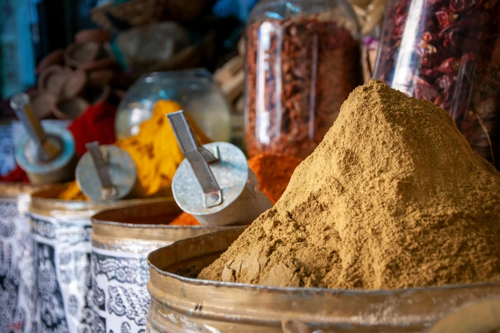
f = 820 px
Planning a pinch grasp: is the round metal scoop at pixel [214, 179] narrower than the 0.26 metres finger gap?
Yes

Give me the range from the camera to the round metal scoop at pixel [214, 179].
1.12 metres

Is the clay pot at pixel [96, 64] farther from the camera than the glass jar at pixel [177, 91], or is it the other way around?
The clay pot

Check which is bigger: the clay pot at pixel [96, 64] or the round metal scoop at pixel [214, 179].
The round metal scoop

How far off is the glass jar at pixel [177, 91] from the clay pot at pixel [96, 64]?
0.85 metres

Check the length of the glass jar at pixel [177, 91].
0.25 metres

